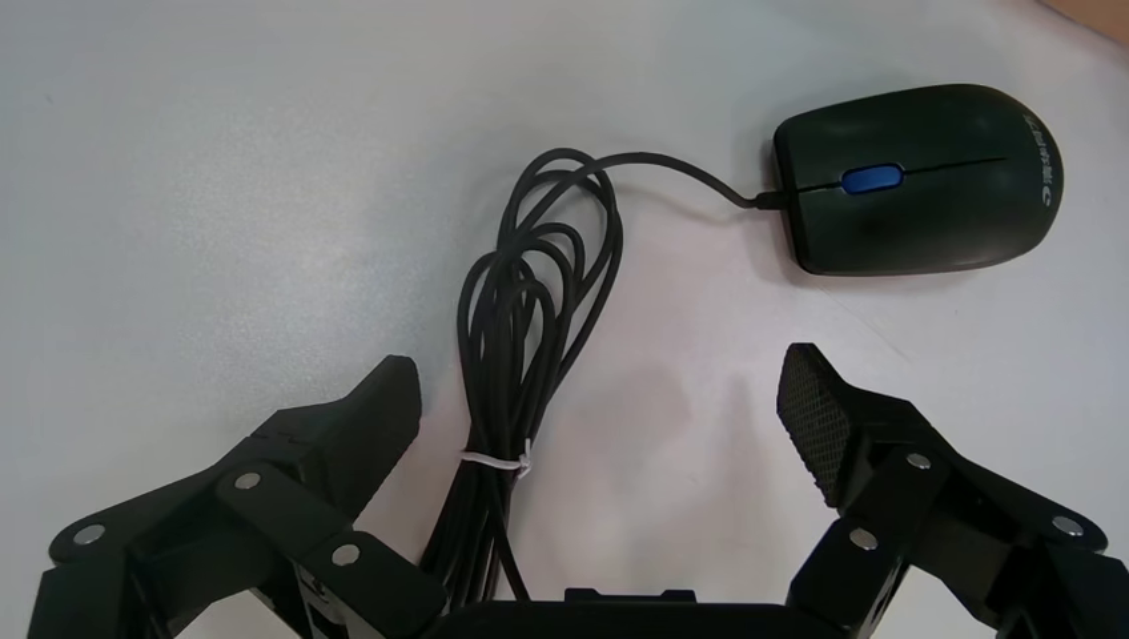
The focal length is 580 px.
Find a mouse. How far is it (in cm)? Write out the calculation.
Pixel: (919, 169)
Edge pixels: (785, 202), (1061, 161)
Size in pixels = √((1061 - 785)² + (202 - 161)²) = 279 px
Real size ≈ 8.5 cm
Depth = focal length × real size / size in pixels = 580 × 8.5 / 279 = 17.7 cm
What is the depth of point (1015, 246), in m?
0.19
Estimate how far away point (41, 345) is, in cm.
14.7
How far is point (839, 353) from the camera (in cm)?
19.2
